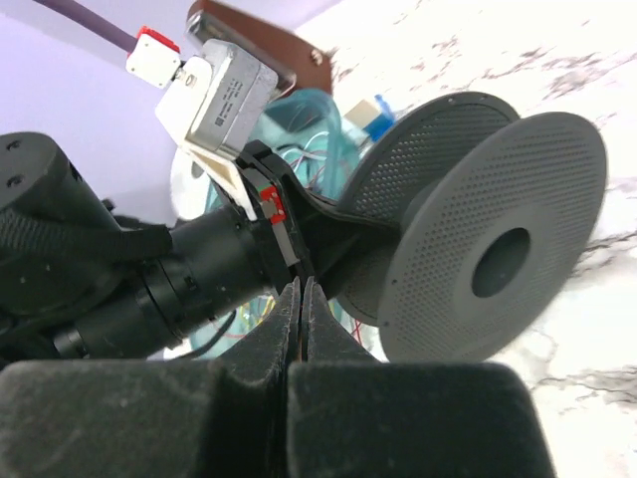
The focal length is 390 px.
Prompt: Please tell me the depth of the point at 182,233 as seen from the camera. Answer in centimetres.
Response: That's 20.7 cm.

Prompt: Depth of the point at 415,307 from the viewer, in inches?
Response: The depth is 9.0 in.

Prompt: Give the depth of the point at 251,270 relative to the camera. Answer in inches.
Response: The depth is 8.2 in.

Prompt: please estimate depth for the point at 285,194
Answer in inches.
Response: 7.5 in.

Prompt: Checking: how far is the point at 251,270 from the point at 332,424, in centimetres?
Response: Best guess: 18.1 cm.

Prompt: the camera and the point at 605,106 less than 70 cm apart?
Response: yes

